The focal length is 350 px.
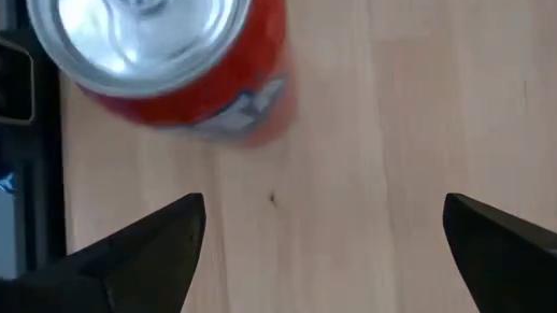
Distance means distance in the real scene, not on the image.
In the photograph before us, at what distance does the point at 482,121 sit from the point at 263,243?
0.142 metres

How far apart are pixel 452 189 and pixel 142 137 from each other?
0.598 ft

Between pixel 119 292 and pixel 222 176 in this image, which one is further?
pixel 222 176

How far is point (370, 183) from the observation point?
0.196 metres

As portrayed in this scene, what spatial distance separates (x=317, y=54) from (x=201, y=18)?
0.429ft

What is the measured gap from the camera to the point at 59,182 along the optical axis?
8.56 inches

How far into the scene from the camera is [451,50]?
194 millimetres

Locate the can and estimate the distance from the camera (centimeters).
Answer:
(167, 47), 8.2 centimeters

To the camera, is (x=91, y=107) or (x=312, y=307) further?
(x=91, y=107)

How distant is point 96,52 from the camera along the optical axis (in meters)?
0.084

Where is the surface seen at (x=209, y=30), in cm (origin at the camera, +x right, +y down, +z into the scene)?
(-1.6, -2.9, 8.1)

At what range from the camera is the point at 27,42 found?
208 mm

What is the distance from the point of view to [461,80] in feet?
0.632

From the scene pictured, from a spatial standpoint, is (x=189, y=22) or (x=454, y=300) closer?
(x=189, y=22)

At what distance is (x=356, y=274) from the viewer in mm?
195

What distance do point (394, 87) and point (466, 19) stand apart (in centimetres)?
5.7

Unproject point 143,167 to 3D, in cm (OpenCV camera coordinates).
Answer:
(-8.0, 0.6, 21.1)

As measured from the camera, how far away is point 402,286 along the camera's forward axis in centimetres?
19.2
